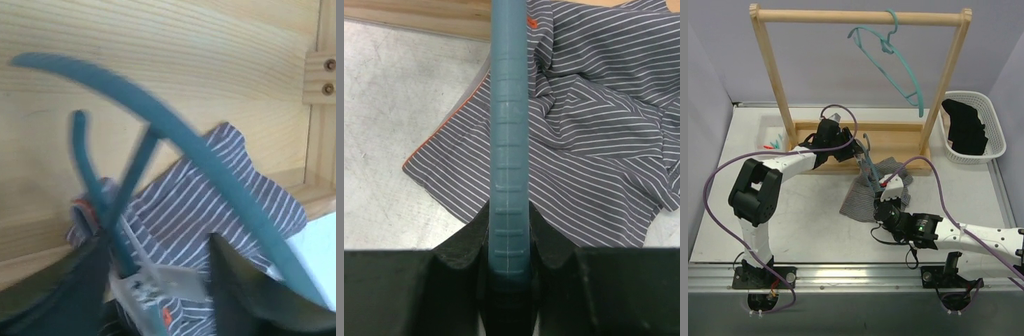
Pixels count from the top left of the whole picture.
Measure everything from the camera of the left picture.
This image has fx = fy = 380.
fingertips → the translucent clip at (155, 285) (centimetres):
1.8
